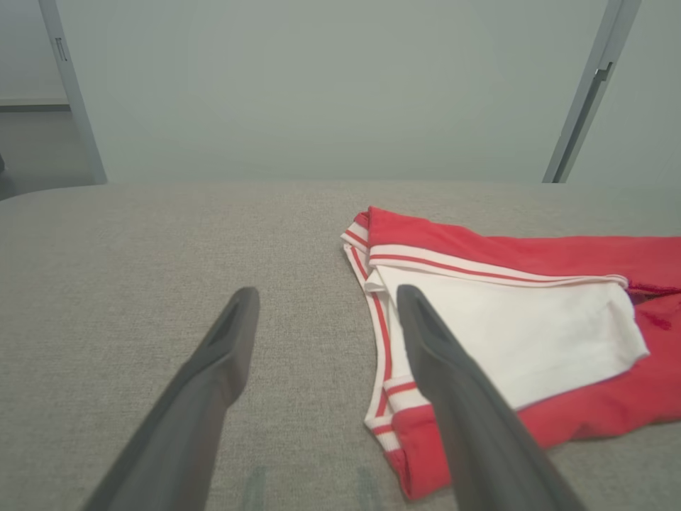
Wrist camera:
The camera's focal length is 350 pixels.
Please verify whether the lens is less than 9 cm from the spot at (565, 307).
no

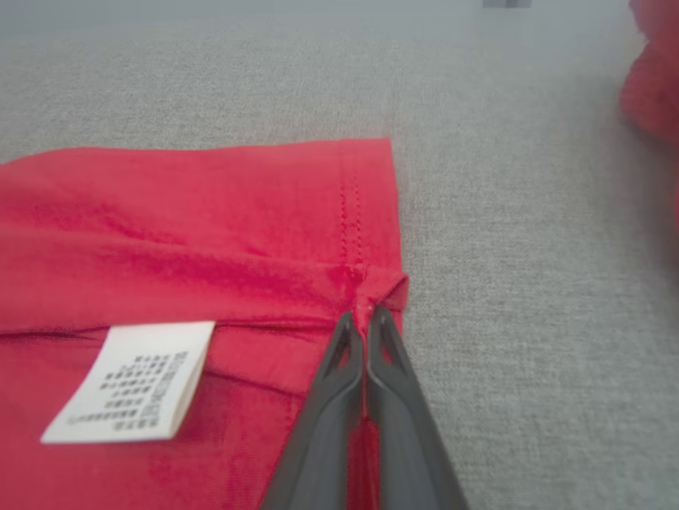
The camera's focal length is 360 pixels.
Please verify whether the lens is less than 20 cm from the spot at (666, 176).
yes

